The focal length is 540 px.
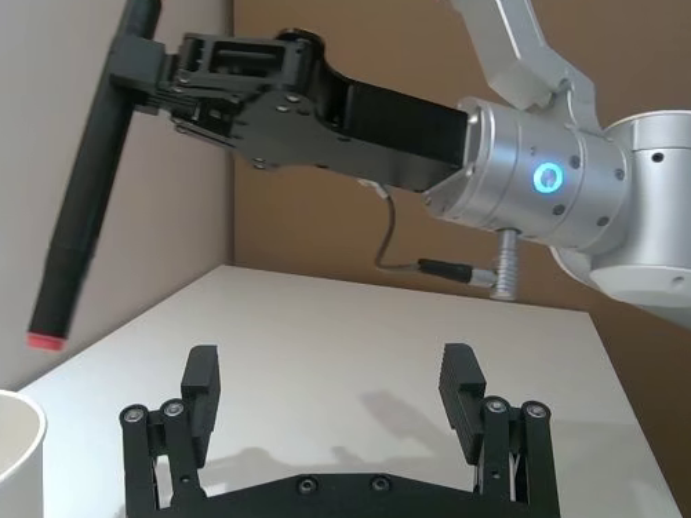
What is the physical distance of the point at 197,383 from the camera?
157mm

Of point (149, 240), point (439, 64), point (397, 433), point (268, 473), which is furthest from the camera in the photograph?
point (439, 64)

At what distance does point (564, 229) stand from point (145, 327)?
1.580 ft

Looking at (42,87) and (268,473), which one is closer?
(268,473)

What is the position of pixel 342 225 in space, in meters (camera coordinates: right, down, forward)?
(-0.005, -0.049, 0.795)

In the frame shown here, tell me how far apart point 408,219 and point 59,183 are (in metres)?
0.454

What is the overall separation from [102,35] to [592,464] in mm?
582

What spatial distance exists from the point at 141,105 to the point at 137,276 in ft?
1.462

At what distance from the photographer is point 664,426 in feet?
2.476

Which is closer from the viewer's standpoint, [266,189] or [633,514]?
[633,514]

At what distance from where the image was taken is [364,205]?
2.555 feet

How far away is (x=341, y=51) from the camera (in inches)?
28.54

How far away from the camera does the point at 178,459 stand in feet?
0.463

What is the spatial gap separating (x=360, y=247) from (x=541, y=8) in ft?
1.250

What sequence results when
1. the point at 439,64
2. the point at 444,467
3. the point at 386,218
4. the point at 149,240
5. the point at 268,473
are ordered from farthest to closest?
1. the point at 386,218
2. the point at 439,64
3. the point at 149,240
4. the point at 444,467
5. the point at 268,473

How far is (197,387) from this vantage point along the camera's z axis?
0.515 feet

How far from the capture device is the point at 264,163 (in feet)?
0.838

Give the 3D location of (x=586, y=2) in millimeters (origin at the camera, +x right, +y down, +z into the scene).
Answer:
(282, -301, 643)

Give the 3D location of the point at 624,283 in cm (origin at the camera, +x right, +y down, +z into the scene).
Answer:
(13.3, 1.1, 26.8)

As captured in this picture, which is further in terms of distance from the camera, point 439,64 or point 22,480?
point 439,64

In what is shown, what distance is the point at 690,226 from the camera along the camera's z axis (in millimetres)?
251

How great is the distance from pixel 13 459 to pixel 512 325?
599mm

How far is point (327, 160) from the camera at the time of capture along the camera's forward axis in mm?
243
